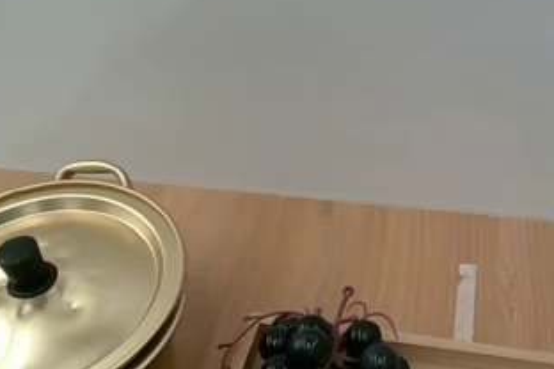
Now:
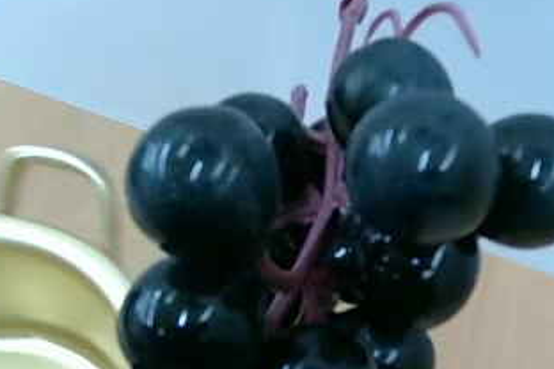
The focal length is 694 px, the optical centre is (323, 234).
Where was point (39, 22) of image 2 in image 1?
[49, 115]
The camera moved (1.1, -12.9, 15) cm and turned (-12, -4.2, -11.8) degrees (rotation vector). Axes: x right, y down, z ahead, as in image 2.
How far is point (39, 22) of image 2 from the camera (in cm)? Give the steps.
Same point in image 1: (49, 115)
Lens distortion: small
With the camera's turn undone = (49, 115) rotated by (12, 4.2, 11.8) degrees = (136, -89)
Disparity in y = -89 - 22 = -111 px
Pixels from centre = -89 - 234 = -323 px
Depth = (focal length × move down - pixels from centre × move ahead) / disparity = (694 × (-12.9) - (-323) × 15) / (-111) = (-8952.6 - (-4845)) / (-111) = -4107.6 / (-111) = 37.0 cm
